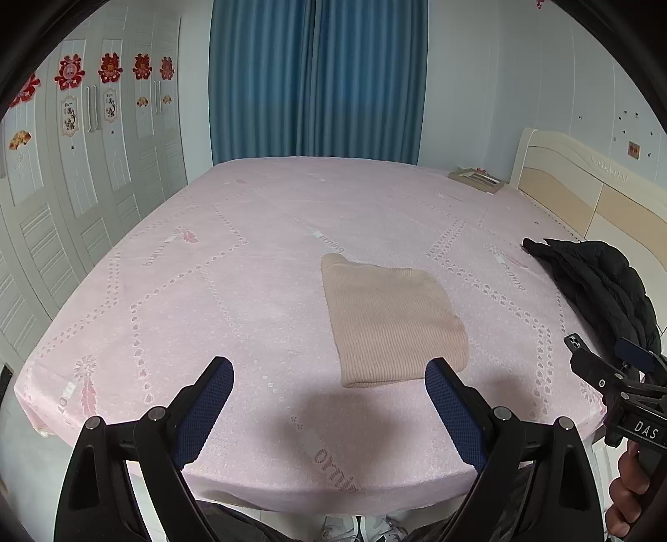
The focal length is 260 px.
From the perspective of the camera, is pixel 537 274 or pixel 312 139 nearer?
pixel 537 274

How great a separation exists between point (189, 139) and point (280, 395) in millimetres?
2514

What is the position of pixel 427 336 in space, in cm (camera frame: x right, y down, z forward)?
(14.2, 6.8, 34.6)

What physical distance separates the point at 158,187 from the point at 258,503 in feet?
7.419

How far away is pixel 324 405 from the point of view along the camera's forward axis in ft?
1.035

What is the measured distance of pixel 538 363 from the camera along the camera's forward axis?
1.165 feet

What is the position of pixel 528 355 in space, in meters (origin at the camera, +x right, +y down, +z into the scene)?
(0.384, 0.127, 0.373)

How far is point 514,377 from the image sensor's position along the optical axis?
338 mm

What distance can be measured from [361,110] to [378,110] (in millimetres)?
143

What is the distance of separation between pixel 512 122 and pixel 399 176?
1457 millimetres

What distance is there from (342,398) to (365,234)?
0.481 metres

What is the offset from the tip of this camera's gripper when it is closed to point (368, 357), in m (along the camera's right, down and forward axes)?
(0.053, 0.056, 0.204)

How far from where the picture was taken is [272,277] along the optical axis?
52.7 cm

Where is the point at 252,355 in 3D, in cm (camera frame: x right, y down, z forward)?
(-11.8, 10.2, 37.5)

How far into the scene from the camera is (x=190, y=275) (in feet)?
1.711

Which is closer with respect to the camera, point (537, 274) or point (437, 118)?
point (537, 274)

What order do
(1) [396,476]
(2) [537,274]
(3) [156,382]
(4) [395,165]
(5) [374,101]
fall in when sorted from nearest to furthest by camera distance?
(1) [396,476], (3) [156,382], (2) [537,274], (4) [395,165], (5) [374,101]

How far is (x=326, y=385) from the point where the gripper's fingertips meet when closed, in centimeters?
23.2

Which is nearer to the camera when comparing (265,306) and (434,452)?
(434,452)

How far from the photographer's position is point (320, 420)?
299 millimetres

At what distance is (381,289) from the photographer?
0.435 m

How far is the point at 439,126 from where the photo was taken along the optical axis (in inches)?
70.72

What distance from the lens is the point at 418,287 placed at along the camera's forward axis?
1.438 ft

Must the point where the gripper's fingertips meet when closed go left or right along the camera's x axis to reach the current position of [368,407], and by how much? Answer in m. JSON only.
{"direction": "right", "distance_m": 0.053}

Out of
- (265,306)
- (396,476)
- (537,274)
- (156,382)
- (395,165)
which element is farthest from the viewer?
(395,165)

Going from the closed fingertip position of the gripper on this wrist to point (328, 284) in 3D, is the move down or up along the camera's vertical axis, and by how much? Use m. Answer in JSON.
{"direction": "up", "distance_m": 0.044}

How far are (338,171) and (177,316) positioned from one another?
1.067m
